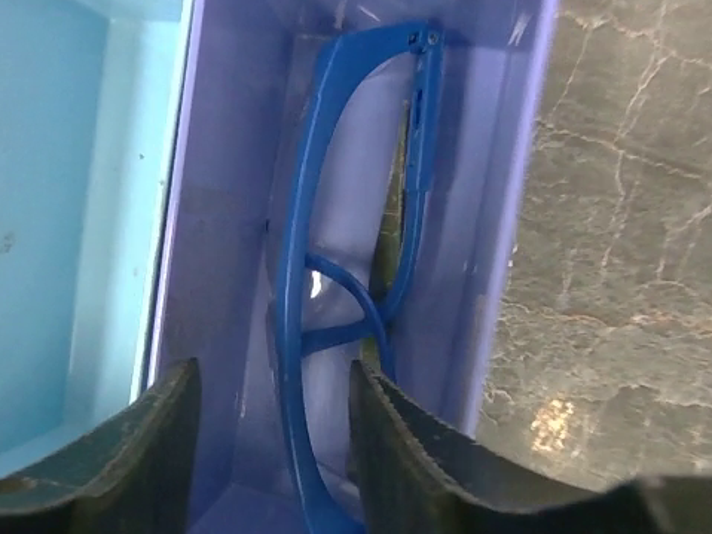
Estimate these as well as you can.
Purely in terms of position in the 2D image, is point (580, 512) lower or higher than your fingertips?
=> Lower.
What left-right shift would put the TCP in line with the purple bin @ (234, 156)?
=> 1.1 centimetres left.
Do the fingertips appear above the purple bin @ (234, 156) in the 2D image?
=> No.
